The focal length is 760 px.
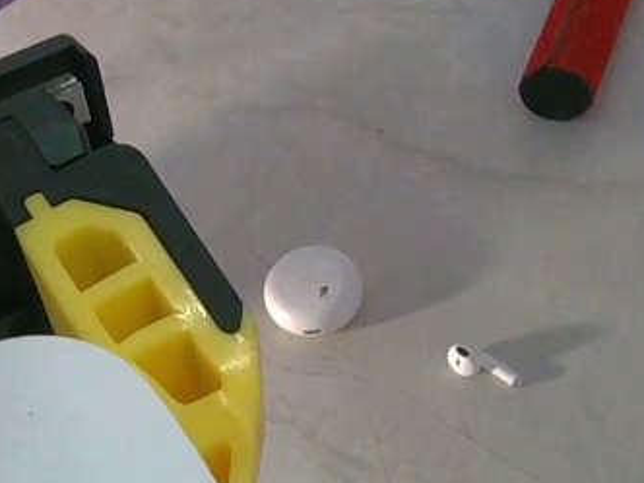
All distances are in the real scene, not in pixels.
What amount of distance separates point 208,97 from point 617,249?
0.269 m

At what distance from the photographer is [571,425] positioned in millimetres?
338

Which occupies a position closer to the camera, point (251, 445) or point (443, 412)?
point (251, 445)

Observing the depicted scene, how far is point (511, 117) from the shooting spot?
45.5cm

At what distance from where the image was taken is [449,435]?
343 mm

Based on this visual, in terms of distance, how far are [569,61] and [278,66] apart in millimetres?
186

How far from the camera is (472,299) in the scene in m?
0.384

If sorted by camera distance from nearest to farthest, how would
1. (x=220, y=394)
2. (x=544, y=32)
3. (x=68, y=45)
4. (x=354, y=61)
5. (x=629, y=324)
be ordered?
(x=220, y=394) → (x=68, y=45) → (x=629, y=324) → (x=544, y=32) → (x=354, y=61)

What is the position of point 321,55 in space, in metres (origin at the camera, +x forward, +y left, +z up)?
(0.519, 0.002, 0.123)

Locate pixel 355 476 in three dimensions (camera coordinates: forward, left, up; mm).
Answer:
(336, -15, -104)

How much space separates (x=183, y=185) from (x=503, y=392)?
22.7cm

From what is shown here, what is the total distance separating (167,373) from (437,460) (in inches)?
9.58

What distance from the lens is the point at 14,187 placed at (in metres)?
0.121

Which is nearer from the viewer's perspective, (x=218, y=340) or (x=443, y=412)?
(x=218, y=340)

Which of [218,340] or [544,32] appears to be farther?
[544,32]

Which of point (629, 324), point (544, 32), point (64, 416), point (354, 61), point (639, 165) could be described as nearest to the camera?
point (64, 416)

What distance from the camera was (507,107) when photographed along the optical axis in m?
0.461

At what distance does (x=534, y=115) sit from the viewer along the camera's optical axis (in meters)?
0.453

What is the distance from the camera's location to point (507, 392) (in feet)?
1.151

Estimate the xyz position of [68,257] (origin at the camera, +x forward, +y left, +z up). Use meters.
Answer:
(0.119, 0.041, -0.002)

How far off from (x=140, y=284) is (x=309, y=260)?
0.889 ft

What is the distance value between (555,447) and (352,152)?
205mm

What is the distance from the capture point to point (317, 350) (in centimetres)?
37.9
